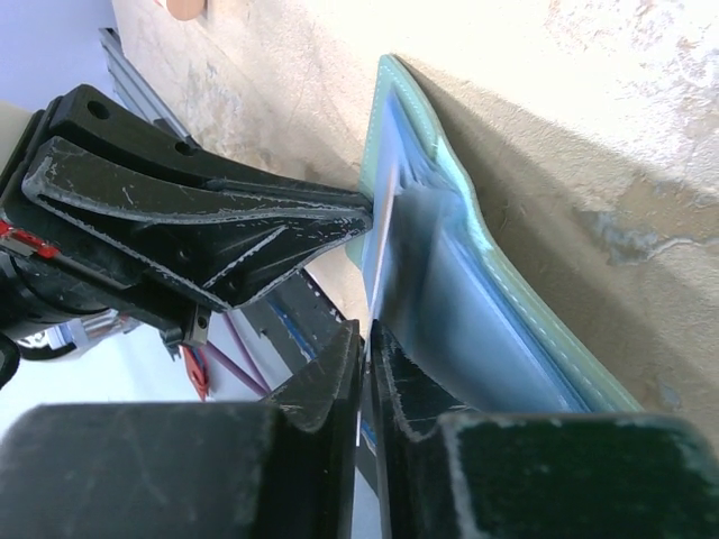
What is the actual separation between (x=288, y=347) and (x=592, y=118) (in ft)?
0.93

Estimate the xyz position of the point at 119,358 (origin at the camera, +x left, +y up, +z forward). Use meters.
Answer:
(1.459, -0.484, 2.571)

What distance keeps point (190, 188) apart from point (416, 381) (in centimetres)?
12.2

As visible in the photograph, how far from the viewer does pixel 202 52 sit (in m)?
0.30

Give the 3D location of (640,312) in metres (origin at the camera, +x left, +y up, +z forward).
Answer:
(-0.074, -0.010, 0.119)

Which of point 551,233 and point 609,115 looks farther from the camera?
point 551,233

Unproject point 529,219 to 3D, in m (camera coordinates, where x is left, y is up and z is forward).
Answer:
(-0.050, 0.018, 0.137)

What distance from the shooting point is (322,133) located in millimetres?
216

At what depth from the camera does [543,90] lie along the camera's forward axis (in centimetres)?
12.0

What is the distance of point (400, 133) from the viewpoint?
0.15 meters

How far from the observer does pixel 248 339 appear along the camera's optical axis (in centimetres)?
43.5

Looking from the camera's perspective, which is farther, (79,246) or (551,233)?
(79,246)

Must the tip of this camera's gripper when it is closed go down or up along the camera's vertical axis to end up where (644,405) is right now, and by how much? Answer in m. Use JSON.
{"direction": "down", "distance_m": 0.020}

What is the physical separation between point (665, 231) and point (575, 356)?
3.8 cm

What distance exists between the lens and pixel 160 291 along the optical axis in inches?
7.79

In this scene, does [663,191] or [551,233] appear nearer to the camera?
[663,191]

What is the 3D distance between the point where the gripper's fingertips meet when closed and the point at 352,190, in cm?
8.6

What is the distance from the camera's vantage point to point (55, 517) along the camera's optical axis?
0.03 m

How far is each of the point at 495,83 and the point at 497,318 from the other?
7.0cm

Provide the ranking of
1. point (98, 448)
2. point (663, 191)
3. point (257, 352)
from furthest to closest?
point (257, 352), point (663, 191), point (98, 448)

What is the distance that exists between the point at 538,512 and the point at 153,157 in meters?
0.18

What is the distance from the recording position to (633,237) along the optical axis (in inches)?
4.48

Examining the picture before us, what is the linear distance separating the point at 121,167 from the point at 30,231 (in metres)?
0.04

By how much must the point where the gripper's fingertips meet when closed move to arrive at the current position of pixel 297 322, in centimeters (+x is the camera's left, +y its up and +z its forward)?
(5.1, -1.6, 17.6)

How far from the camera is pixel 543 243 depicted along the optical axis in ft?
0.45

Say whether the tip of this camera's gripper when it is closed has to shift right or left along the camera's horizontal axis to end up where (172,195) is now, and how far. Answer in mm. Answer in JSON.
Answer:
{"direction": "left", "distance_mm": 71}

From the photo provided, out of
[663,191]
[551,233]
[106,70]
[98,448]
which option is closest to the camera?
[98,448]
